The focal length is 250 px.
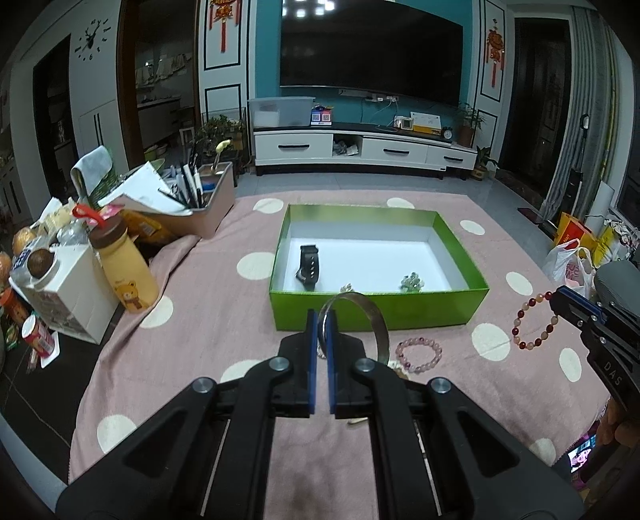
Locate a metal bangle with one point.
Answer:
[374, 317]

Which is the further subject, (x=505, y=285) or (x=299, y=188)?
(x=299, y=188)

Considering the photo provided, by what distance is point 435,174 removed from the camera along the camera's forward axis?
2.044m

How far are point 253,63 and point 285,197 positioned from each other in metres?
1.759

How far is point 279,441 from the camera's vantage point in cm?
19.0

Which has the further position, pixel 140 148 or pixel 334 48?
pixel 140 148

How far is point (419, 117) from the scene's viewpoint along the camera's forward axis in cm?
192.5

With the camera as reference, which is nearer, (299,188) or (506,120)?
(299,188)

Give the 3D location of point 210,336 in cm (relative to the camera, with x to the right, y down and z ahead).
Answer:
(-14.3, 10.8, 28.6)

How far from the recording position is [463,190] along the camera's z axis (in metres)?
1.926

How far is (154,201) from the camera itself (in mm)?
330

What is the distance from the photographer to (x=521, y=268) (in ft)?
1.336

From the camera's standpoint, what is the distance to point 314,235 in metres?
0.453

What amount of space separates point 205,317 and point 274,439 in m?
0.190

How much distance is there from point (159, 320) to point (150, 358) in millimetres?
64

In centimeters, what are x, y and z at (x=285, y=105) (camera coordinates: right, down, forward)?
(-25.2, -109.5, 156.9)

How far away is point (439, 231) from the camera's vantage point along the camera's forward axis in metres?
0.411

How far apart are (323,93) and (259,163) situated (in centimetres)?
83.2
